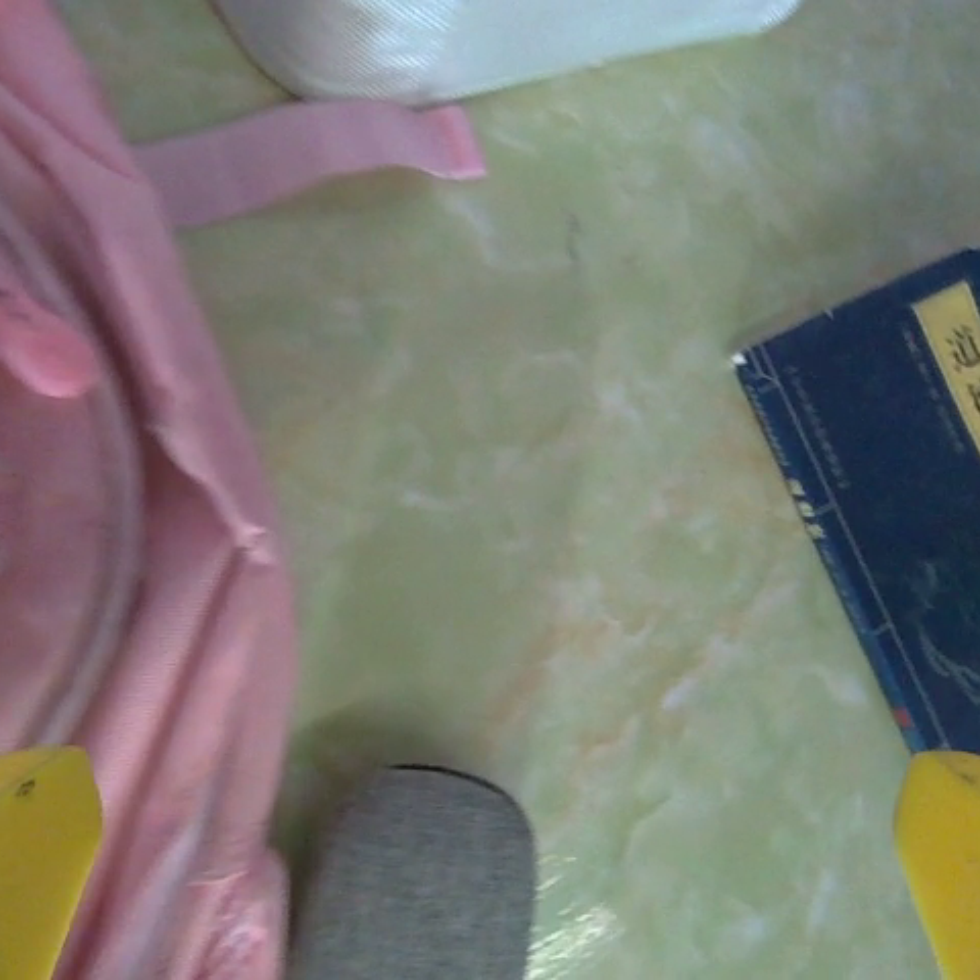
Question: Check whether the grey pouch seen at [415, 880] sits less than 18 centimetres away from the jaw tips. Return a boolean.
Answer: True

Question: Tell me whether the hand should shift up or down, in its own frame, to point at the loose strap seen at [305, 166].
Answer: Up

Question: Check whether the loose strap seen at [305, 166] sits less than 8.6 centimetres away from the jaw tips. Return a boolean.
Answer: False

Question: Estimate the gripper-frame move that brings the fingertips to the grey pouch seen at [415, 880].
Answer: Left 1.9 centimetres; down 10.4 centimetres; forward 5.3 centimetres

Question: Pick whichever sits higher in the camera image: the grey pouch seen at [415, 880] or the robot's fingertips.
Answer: The robot's fingertips

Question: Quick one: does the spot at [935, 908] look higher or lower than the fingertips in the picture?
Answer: Lower

